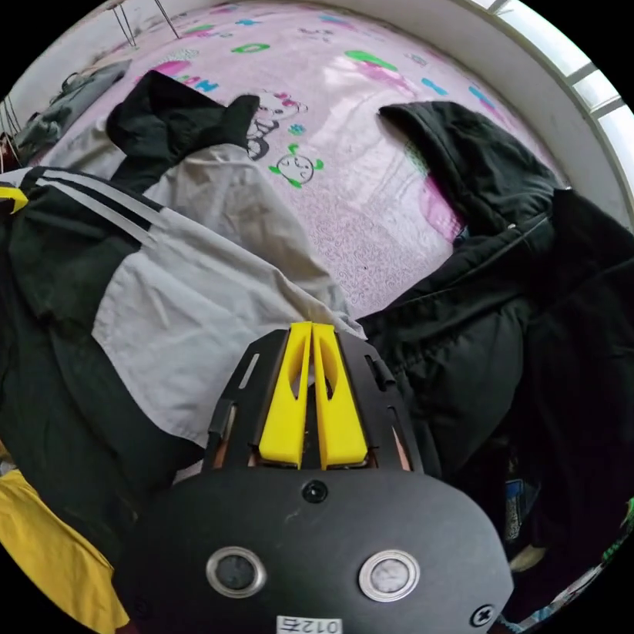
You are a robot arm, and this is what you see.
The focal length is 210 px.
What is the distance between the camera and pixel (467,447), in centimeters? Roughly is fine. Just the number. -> 21
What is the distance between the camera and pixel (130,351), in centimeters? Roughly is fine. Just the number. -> 17
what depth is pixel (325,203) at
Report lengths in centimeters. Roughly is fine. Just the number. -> 29
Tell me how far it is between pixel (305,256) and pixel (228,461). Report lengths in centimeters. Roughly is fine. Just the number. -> 20
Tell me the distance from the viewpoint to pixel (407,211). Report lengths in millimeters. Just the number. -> 312
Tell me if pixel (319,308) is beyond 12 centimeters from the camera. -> Yes.
